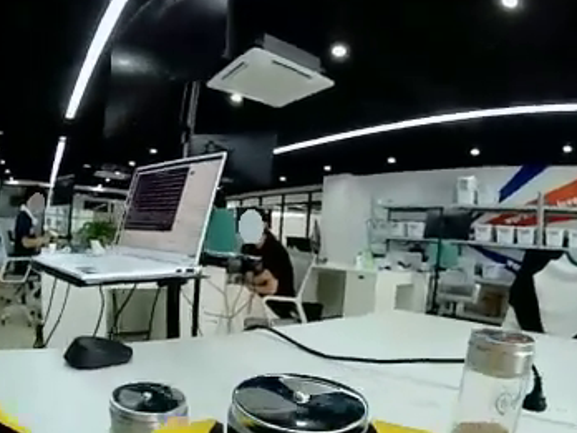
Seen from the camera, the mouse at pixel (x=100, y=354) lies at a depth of 0.38 m.
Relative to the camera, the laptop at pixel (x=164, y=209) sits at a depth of 0.75 m.
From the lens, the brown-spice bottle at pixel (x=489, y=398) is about 0.19 m away.
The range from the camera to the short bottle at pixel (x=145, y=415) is 0.14 m.
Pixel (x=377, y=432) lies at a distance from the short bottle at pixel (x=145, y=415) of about 0.11 m.
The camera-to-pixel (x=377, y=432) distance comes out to 0.09 m.
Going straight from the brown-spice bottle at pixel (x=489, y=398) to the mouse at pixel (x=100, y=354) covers 0.43 m.
